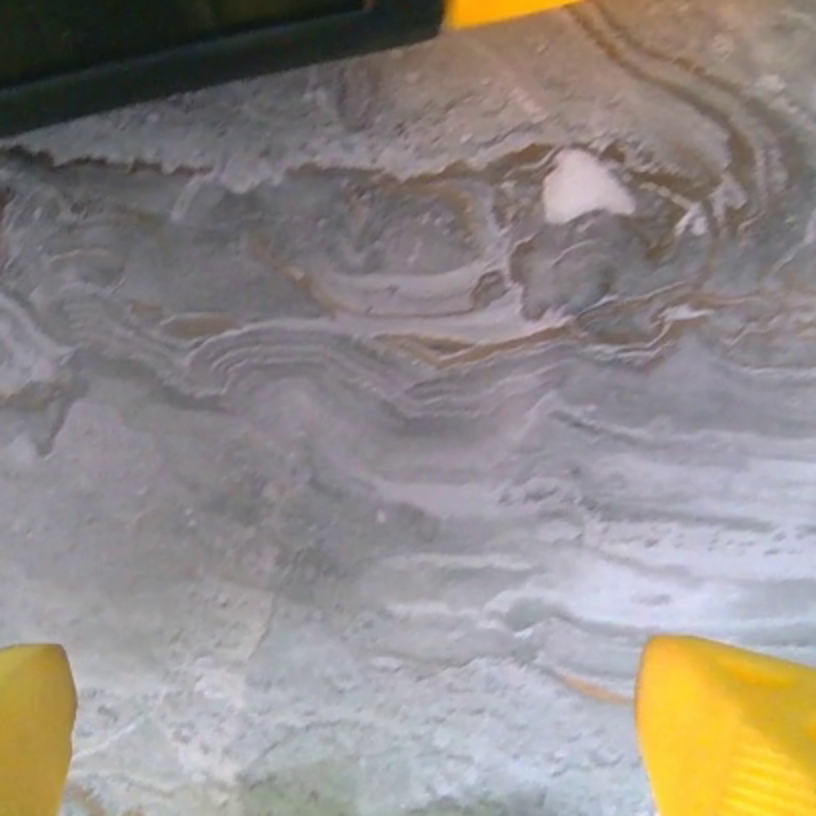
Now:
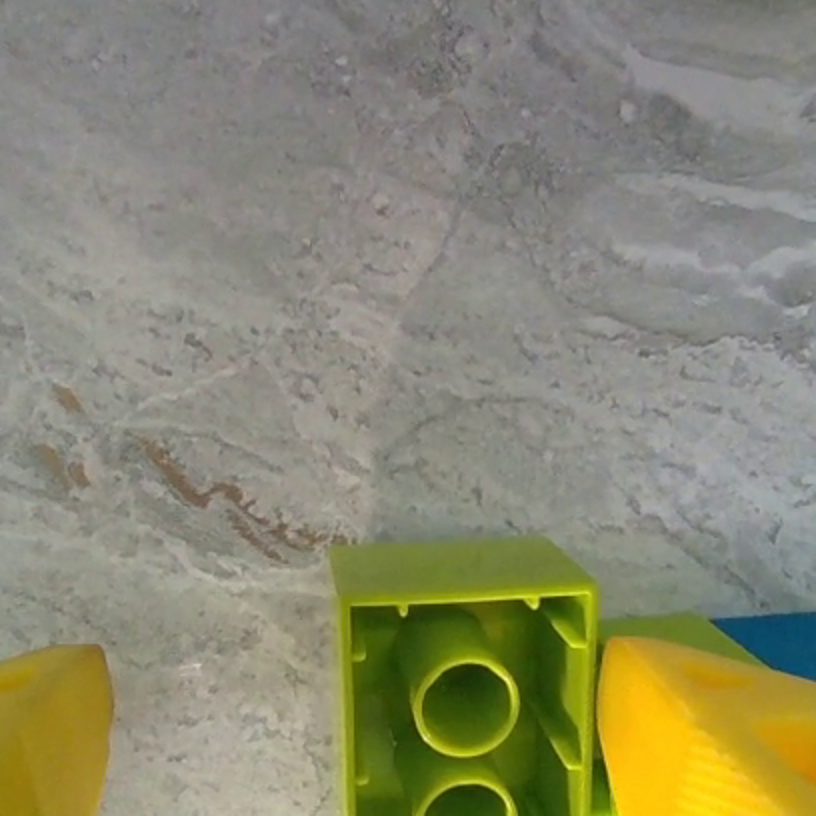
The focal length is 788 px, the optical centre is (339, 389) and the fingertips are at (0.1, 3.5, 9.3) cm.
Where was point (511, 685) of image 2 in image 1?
out of view
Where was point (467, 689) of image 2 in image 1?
out of view
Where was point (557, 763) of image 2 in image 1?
out of view
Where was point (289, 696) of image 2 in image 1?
out of view
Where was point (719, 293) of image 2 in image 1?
[465, 628]
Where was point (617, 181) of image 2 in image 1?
[381, 563]
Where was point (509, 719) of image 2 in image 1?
out of view
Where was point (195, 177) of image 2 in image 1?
[98, 598]
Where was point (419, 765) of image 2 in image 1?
out of view
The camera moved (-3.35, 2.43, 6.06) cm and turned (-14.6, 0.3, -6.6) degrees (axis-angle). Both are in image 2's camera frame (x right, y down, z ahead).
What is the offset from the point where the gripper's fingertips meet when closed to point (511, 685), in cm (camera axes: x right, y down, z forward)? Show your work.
In image 1: out of view, so can't triangulate
Estimated depth ≈ 9.7 cm
Right of the camera = (x − centre x) × depth ÷ focal length = (511 − 339) × 9.7 ÷ 788 = 2.1 cm
Down from the camera = (y − centre y) × depth ÷ focal length = (685 − 389) × 9.7 ÷ 788 = 3.6 cm
From the fingertips = (right, down, depth) − fingertips = (2.1, 3.6, 9.7) − (0.1, 3.5, 9.3) = (2.0, 0.1, 0.4) cm
Would closing now pinch that exact spot? yes
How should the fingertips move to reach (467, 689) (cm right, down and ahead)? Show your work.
In image 1: out of view, so can't triangulate
Estimated depth ≈ 10.4 cm
Right of the camera = (x − centre x) × depth ÷ focal length = (467 − 339) × 10.4 ÷ 788 = 1.7 cm
Down from the camera = (y − centre y) × depth ÷ focal length = (689 − 389) × 10.4 ÷ 788 = 4.0 cm
From the fingertips = (right, down, depth) − fingertips = (1.7, 4.0, 10.4) − (0.1, 3.5, 9.3) = (1.6, 0.5, 1.1) cm
Would closing now pinch that exact spot? maybe
